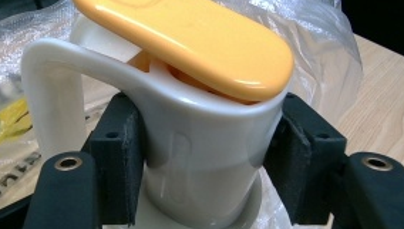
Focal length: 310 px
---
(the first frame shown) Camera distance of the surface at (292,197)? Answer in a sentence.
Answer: The camera's distance to the surface at (292,197) comes out to 8.7 cm.
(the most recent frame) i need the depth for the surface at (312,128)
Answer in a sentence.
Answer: The surface at (312,128) is at a depth of 8.4 cm.
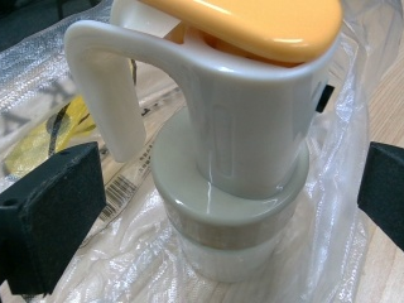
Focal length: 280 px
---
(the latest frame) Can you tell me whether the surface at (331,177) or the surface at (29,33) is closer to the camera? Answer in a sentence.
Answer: Of the surface at (331,177) and the surface at (29,33), the shallower in depth is the surface at (331,177).
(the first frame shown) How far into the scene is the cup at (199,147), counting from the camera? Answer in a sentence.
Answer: Seen from the camera, the cup at (199,147) lies at a depth of 8.1 cm.
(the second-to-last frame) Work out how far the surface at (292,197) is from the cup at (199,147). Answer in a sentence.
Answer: The cup at (199,147) lies at a distance from the surface at (292,197) of about 3.0 cm.
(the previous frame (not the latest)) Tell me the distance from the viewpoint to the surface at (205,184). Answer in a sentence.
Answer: Along the camera's viewing axis, the surface at (205,184) is 8.9 cm out.
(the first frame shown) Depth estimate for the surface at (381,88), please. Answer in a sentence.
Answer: The distance from the camera to the surface at (381,88) is 34.6 cm.
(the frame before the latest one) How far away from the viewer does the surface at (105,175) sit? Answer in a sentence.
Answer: The surface at (105,175) appears at a camera distance of 7.5 cm.
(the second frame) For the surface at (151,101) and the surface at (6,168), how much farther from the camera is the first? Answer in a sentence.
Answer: Relative to the surface at (6,168), the surface at (151,101) is further back by 8.0 cm.
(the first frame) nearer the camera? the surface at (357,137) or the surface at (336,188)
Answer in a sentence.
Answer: When the surface at (357,137) and the surface at (336,188) are compared by distance to the camera, the closer is the surface at (336,188).
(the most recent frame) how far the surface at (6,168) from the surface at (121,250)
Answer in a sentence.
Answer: The actual distance between the surface at (6,168) and the surface at (121,250) is close to 9.3 cm.
